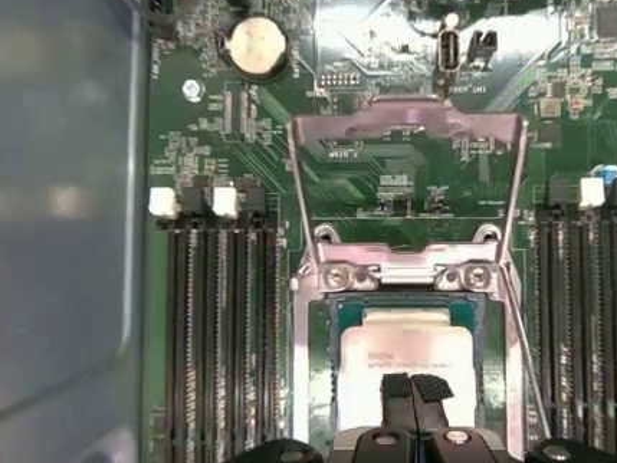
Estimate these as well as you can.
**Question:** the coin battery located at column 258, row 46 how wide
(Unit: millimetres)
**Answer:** 23 mm

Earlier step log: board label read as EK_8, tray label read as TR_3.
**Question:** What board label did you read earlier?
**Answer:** The board label I read was EK_8.

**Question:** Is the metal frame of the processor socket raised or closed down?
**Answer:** Raised

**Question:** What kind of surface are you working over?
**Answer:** A green circuit board

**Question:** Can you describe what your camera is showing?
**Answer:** Your gripper is above a processor in its socket on a green motherboard, with a raised metal frame, rows of memory slots and a round coin battery around it.

